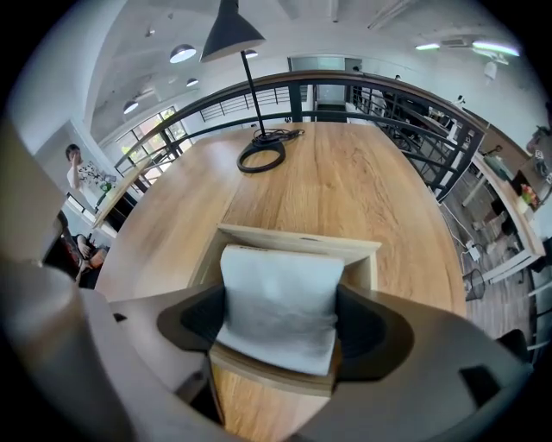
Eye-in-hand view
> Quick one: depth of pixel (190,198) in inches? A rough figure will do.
13
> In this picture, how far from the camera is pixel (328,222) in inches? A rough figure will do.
8
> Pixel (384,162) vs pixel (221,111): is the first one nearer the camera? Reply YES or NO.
YES
